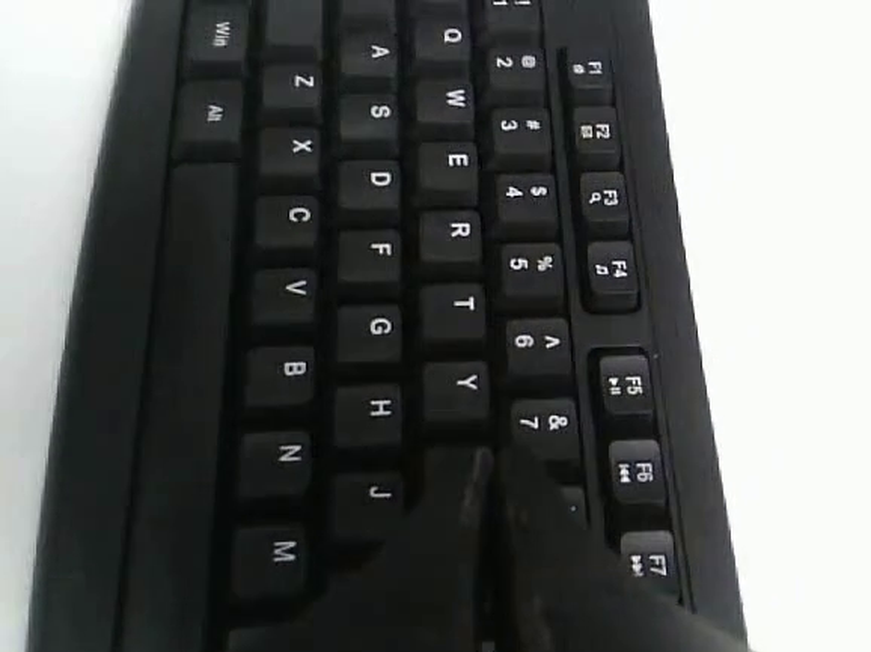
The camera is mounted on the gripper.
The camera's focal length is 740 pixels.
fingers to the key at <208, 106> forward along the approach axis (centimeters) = 9.1
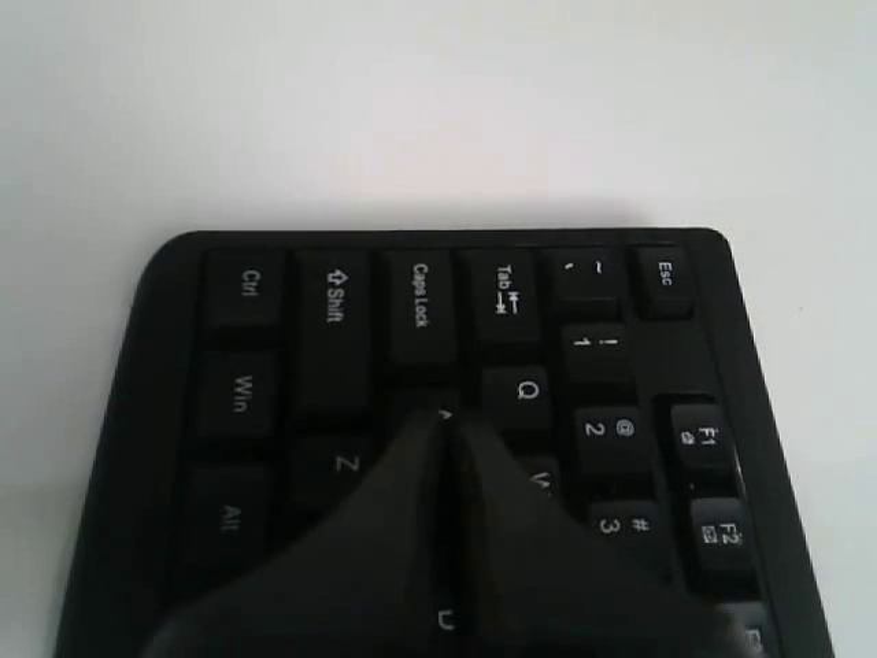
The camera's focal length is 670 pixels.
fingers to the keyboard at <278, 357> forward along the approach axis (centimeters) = 2.8
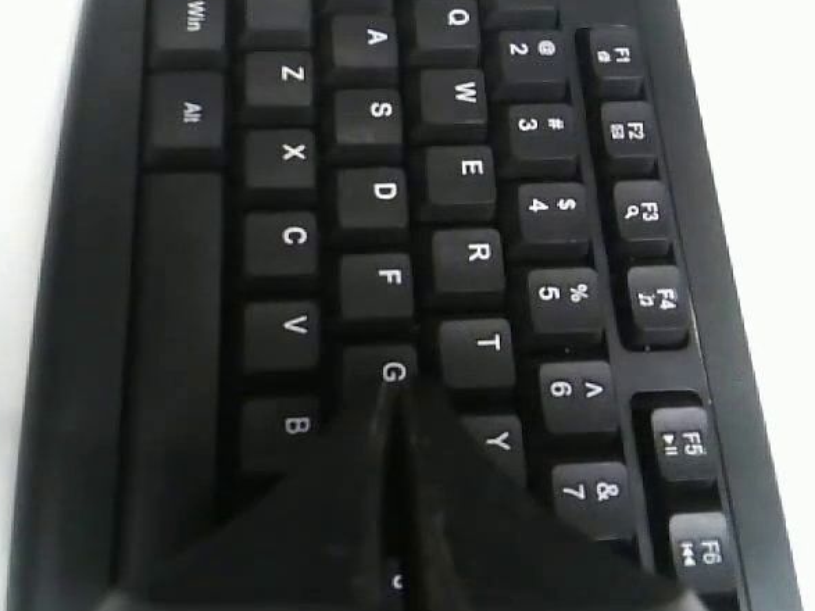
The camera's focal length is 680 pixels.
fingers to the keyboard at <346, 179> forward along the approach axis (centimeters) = 3.9
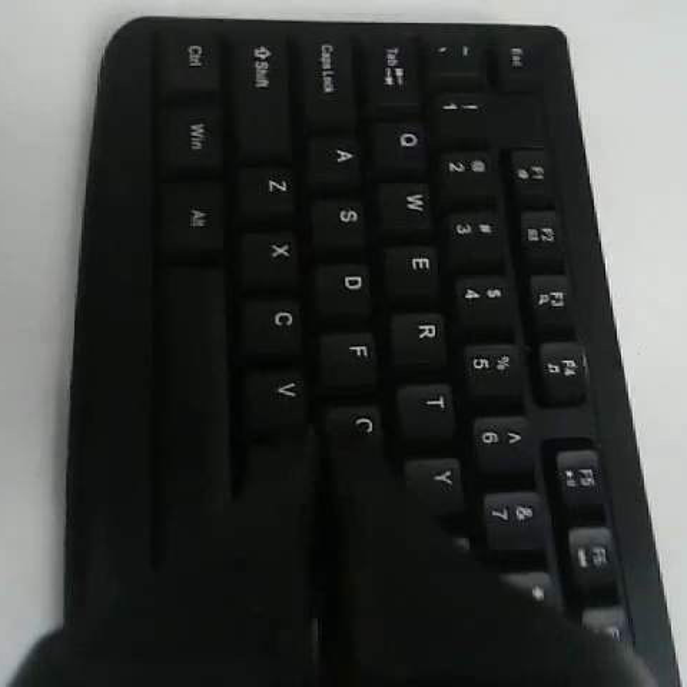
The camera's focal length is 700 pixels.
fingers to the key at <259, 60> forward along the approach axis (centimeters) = 11.2
